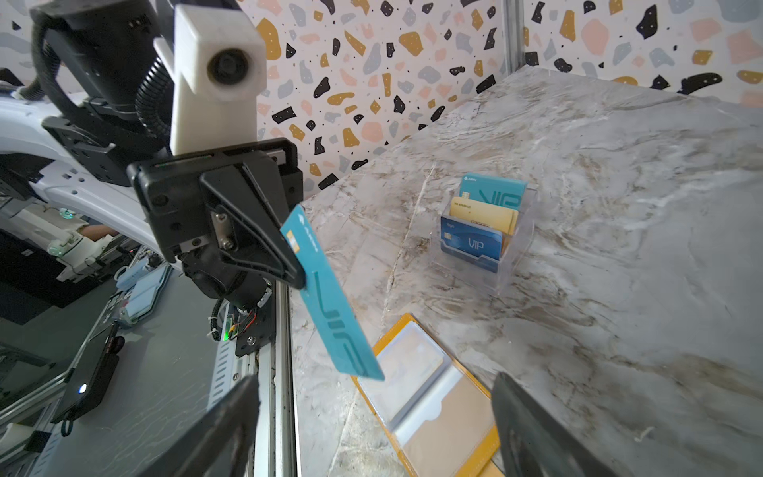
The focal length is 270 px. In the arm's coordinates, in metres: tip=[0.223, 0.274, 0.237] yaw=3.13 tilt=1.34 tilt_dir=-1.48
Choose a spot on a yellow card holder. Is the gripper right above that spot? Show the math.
Yellow card holder: at (433, 404)
Where the gripper would land: below the picture
Error right in the picture ≈ -0.019 m
Error up in the picture ≈ 0.061 m
Picture right, in the arm's axes = (cos(yaw), sin(yaw)) = (cos(3.13), sin(3.13)) = (-1.000, 0.012)
Picture up, in the arm's axes = (-sin(yaw), cos(yaw)) = (-0.012, -1.000)
Move = error right × picture right + error up × picture up = -0.019 × (-1.000, 0.012) + 0.061 × (-0.012, -1.000) = (0.018, -0.061) m
Goal = tip + move = (0.223, 0.274) + (0.018, -0.061) = (0.241, 0.213) m
Distance to move = √(0.018² + (-0.061)²) = 0.064 m
Lined up (within 0.02 m)? 0.064 ≥ 0.02, so no
